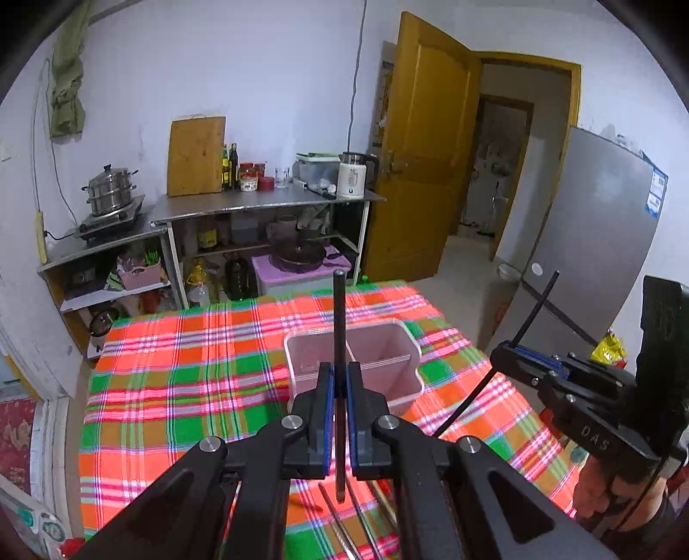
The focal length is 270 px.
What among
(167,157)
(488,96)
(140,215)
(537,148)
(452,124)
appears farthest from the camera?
(488,96)

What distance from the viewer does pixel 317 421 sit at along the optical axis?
3.18 inches

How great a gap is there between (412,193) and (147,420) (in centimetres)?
173.6

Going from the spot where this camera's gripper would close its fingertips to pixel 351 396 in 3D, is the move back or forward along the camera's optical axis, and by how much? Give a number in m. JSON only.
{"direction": "back", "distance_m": 0.036}

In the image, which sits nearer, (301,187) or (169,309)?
(169,309)

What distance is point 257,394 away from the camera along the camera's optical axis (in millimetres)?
366

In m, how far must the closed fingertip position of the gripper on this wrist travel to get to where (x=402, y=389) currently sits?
0.222

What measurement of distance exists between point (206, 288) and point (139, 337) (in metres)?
1.061

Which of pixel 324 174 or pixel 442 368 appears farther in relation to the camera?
pixel 324 174

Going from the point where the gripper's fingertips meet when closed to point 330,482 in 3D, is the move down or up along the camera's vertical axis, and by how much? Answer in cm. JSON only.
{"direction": "down", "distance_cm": 19.3}

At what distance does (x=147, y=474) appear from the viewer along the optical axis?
0.222 meters

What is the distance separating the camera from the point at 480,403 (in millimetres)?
389

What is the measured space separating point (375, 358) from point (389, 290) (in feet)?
1.100

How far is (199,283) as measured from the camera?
1.328 meters

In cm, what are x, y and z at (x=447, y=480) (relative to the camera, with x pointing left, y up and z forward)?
(-3.3, -5.6, 6.4)

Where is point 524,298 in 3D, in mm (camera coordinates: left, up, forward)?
(-843, 12, 1008)

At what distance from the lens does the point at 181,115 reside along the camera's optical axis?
966 mm

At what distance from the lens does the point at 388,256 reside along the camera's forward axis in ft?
5.872

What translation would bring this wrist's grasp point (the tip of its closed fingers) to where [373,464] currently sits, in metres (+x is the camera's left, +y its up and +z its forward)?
(-0.010, -0.013, -0.064)

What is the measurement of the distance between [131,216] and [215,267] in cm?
71.1

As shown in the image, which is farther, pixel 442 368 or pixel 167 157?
pixel 167 157

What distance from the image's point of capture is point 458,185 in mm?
1760

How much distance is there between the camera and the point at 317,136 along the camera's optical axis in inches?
55.90

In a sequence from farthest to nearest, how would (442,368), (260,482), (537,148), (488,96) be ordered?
(488,96) → (537,148) → (442,368) → (260,482)

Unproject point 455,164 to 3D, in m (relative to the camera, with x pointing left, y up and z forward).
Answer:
(-0.838, 1.003, 1.626)

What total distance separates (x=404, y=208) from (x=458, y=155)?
646mm

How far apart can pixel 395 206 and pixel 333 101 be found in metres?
0.807
